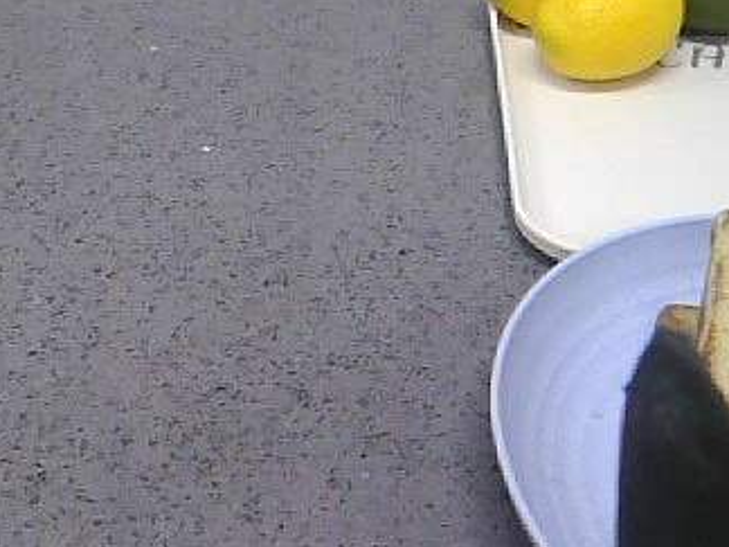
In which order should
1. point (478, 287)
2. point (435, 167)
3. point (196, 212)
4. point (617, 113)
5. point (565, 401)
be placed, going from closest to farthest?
point (565, 401), point (478, 287), point (196, 212), point (435, 167), point (617, 113)

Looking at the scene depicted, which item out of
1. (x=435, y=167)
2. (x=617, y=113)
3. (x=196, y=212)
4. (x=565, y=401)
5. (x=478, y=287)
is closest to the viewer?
(x=565, y=401)

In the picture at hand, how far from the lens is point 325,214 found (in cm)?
45.6

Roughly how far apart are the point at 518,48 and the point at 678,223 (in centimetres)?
20.0

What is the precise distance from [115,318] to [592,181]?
0.215 m

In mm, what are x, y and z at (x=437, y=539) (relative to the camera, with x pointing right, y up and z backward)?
(21, -77, -329)

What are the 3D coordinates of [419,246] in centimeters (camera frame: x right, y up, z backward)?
(2.2, 1.1, -44.1)

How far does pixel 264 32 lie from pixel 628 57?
0.625ft

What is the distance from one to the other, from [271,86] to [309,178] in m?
0.084

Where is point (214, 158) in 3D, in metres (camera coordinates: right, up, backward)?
(-0.067, 0.051, -0.486)

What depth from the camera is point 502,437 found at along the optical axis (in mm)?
317

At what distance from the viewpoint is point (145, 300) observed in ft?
1.333

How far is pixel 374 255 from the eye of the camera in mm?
435

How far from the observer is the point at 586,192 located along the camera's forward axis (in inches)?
18.74

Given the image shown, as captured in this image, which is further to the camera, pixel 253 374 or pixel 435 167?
pixel 435 167

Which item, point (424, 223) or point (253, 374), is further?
point (424, 223)

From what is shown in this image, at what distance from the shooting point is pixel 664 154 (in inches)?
19.84

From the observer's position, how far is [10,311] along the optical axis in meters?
0.398

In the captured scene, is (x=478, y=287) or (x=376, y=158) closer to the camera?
(x=478, y=287)

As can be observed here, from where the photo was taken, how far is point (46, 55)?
555mm

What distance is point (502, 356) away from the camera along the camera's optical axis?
0.344m

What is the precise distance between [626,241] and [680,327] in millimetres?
40
